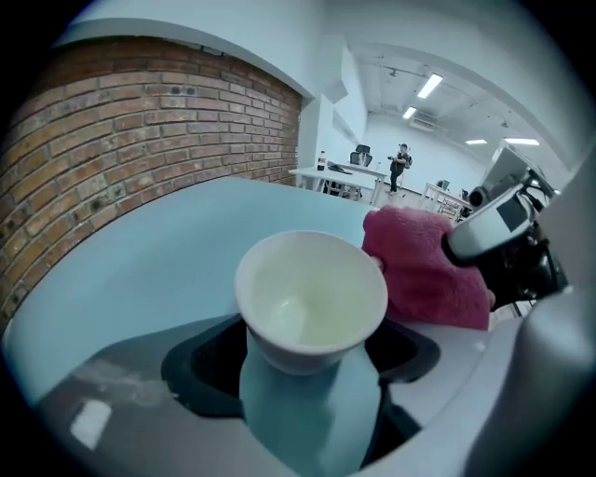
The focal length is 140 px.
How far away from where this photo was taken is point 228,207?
0.357 metres

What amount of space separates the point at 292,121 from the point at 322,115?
0.302m

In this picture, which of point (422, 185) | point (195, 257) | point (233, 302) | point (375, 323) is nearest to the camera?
point (375, 323)

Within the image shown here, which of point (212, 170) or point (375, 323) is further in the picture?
point (212, 170)

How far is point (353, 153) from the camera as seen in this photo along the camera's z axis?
8.198 ft

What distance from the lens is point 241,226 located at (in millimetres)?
284

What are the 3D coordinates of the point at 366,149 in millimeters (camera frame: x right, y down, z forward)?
(1334, -1922, 2403)

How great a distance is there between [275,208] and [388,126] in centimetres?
593.8

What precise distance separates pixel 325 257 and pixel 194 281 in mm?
179

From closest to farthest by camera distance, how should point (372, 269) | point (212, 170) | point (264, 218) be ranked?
point (372, 269) < point (264, 218) < point (212, 170)

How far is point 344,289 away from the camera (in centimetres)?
10.0

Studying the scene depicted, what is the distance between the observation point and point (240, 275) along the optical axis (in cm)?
8.4

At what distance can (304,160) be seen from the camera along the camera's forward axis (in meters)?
1.272

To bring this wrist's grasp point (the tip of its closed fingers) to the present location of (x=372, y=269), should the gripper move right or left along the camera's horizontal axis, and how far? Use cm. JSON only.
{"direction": "right", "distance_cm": 4.4}

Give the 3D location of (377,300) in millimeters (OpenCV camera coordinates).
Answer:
(50, 37, 81)

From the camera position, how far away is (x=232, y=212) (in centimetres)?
33.4

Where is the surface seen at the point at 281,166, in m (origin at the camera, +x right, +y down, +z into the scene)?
(-0.168, -0.670, 1.122)

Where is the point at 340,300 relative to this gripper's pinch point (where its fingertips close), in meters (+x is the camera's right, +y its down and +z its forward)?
(0.021, -0.011, -0.011)

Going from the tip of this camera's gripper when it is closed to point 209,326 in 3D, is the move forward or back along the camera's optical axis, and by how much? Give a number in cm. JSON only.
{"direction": "back", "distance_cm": 4.1}

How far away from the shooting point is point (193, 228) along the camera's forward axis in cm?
26.3

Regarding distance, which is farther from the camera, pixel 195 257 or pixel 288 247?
pixel 195 257

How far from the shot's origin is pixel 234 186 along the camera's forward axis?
52.0 centimetres

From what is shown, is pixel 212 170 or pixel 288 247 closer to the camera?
pixel 288 247

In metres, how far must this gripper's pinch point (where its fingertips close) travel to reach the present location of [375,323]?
0.055

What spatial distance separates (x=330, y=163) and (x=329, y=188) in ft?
1.829

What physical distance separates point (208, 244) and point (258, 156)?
0.876m

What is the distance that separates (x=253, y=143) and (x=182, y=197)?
609 mm
